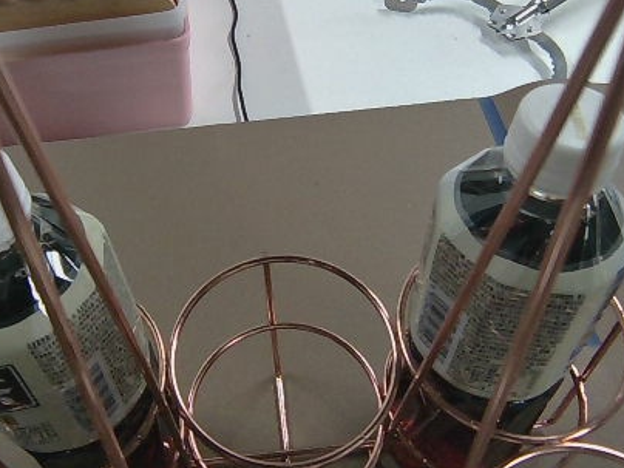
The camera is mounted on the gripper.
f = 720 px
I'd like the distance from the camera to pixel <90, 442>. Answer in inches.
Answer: 10.1 in
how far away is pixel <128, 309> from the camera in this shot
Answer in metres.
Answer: 0.248 m
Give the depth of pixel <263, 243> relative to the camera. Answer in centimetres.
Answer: 43.9 cm
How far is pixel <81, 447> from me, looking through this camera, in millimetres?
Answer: 256 mm
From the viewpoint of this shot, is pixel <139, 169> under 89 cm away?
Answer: yep
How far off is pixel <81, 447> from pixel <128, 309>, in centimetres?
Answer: 5.3 cm
